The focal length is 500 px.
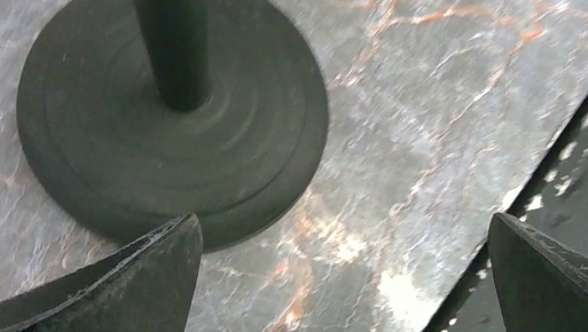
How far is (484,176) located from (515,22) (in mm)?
83

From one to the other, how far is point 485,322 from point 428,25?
0.133m

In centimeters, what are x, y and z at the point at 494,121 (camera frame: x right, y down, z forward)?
(9.2, -2.0, 21.7)

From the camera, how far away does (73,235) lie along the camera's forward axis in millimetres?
180

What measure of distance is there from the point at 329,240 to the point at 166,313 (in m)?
0.082

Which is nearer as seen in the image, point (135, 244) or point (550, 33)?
point (135, 244)

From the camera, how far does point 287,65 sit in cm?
19.4

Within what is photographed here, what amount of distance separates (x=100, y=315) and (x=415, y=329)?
0.132 m

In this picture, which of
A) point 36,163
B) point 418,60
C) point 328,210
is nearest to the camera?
point 36,163

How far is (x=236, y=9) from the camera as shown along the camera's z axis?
0.193 meters

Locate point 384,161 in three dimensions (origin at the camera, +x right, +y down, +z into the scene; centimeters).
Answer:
(3.8, -0.2, 20.4)

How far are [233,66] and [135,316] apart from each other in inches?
4.12

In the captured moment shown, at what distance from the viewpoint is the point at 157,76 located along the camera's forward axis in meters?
0.155

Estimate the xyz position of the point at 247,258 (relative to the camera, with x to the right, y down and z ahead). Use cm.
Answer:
(-1.7, 3.4, 18.7)

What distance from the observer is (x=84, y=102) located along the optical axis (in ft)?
0.576

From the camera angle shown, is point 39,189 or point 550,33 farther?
point 550,33

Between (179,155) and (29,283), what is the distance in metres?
0.064

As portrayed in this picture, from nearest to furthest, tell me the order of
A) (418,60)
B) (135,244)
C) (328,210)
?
(135,244)
(328,210)
(418,60)

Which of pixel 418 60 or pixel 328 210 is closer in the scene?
pixel 328 210

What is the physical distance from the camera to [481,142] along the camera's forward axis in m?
0.214

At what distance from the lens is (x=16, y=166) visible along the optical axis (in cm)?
18.2

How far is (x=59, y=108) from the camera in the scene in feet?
0.573

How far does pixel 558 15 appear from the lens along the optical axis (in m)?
0.238
